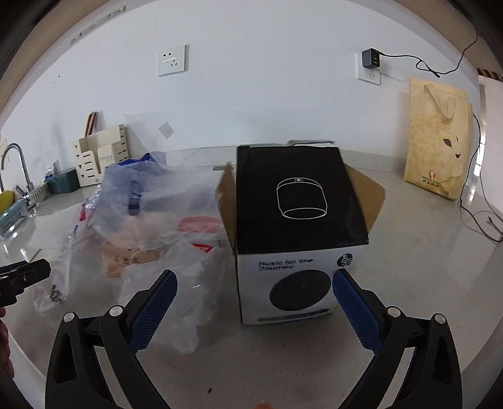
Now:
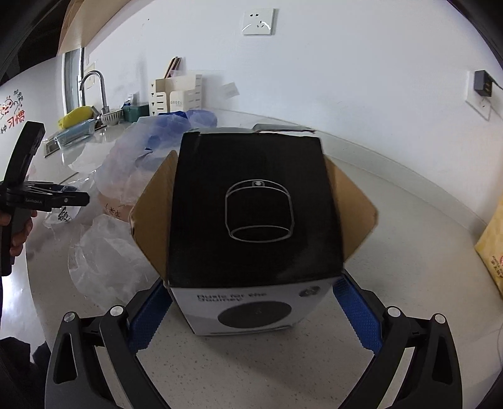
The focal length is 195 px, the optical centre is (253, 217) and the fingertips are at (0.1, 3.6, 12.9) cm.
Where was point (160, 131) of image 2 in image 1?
[137, 175]
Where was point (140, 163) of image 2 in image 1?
[141, 206]
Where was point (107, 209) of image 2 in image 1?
[119, 261]
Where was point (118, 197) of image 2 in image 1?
[132, 244]
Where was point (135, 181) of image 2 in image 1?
[144, 224]
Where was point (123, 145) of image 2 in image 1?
[107, 196]
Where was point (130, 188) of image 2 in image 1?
[141, 232]
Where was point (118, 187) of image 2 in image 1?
[126, 235]
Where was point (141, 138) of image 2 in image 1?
[121, 185]
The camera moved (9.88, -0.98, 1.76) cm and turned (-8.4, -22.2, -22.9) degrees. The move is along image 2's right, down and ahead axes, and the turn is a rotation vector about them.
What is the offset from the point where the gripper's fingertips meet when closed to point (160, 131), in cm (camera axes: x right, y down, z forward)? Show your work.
Same point in image 1: (137, 175)
Lens distortion: noticeable, but triangulation still works here
Corrected for the turn = (137, 175) rotated by (8.4, 22.2, 22.9) degrees = (247, 126)
Parallax in x = 247 - 160 = 87 px
Pixels from centre = 247 - 253 = -6 px
Depth = (focal length · move right - pixels from centre · move ahead) / parallax = (195 · 9.88 - (-6) · 1.76) / 87 = (1926.6 - (-10.56)) / 87 = 1937.16 / 87 = 22.3 cm
Right of the camera ≈ -12.6 cm
Down from the camera ≈ -11.5 cm
From the fingertips = (right, down, depth) - fingertips = (-12.6, -11.5, 22.3) - (0.1, 3.6, 12.9) = (-12.7, -15.1, 9.4) cm
Between the fingers? no
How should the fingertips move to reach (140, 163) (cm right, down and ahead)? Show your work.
Same point in image 1: (141, 206)
Lens distortion: noticeable, but triangulation still works here
Corrected for the turn = (141, 206) rotated by (8.4, 22.2, 22.9) degrees = (240, 155)
Parallax in x = 240 - 140 = 100 px
Pixels from centre = 240 - 253 = -13 px
Depth = (focal length · move right - pixels from centre · move ahead) / parallax = (195 · 9.88 - (-13) · 1.76) / 100 = (1926.6 - (-22.88)) / 100 = 1949.48 / 100 = 19.5 cm
Right of the camera ≈ -13.2 cm
Down from the camera ≈ -6.3 cm
From the fingertips = (right, down, depth) - fingertips = (-13.2, -6.3, 19.5) - (0.1, 3.6, 12.9) = (-13.3, -9.9, 6.6) cm
Between the fingers? no
